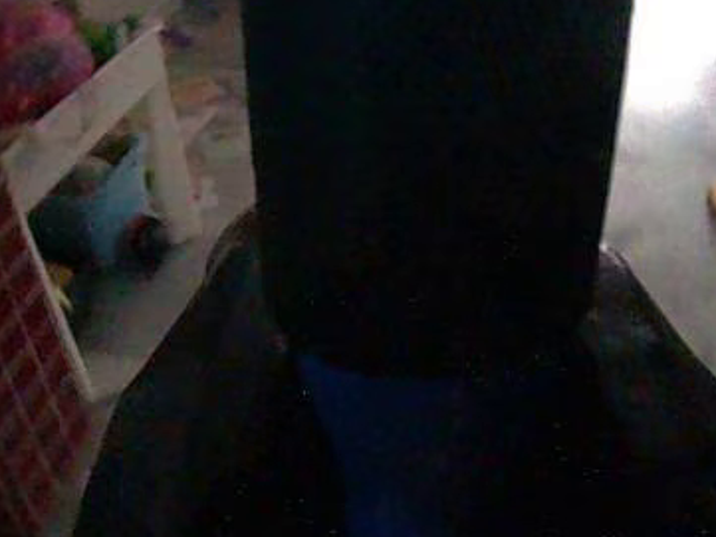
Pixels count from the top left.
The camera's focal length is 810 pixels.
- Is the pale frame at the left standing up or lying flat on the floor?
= The pale frame is standing up.
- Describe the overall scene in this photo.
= A large, very dark shape with a flat, upright panel fills the middle of a dim, blurry view, with a dark blue patch below it. On the left are a pale frame, a red surface with a grid pattern, and assorted colorful items. Bright light washes out the upper right.
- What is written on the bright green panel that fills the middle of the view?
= The panel in the middle is black, not bright green, and no writing can be seen on it.
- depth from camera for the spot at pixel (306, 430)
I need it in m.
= 0.063
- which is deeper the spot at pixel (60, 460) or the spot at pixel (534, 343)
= spot at pixel (60, 460)
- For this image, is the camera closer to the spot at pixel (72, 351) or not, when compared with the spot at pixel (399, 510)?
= No
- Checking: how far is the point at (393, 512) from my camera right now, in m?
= 0.068
